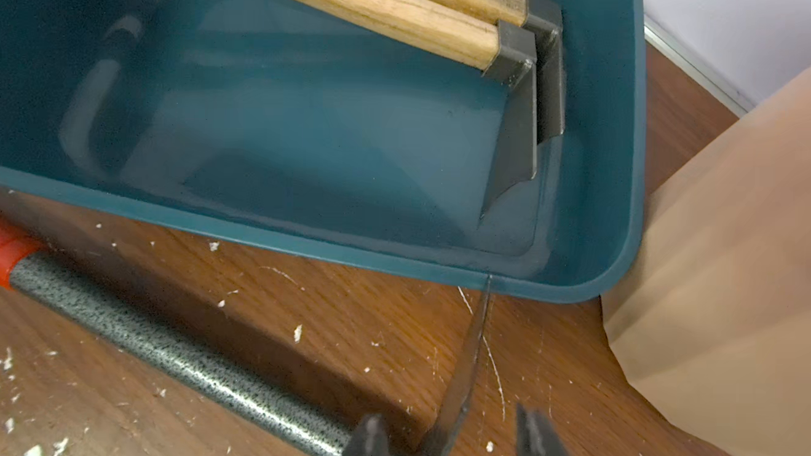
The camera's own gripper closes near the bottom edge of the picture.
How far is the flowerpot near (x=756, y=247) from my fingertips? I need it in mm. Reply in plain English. 126 millimeters, roughly.
